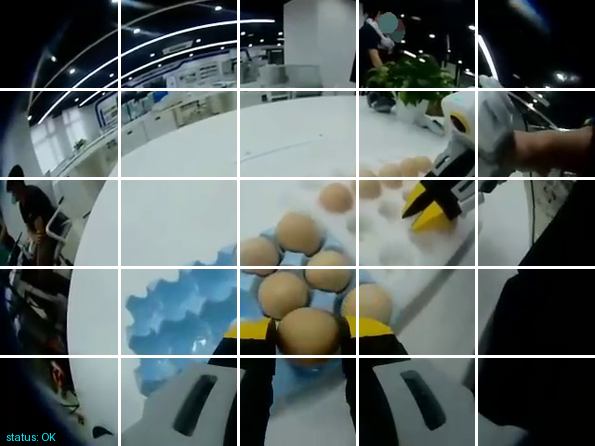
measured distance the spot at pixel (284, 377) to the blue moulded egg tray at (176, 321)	10.3 cm
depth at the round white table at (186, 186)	33.8 cm
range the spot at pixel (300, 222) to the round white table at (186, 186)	28.6 cm
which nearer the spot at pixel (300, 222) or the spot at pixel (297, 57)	The spot at pixel (300, 222)
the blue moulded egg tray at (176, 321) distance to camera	13.1 cm
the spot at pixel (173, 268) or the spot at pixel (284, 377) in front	The spot at pixel (284, 377)
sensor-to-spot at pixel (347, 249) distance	19.0 cm
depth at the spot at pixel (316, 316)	10.5 cm
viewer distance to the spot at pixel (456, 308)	16.0 cm
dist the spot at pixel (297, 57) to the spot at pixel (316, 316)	388.5 cm
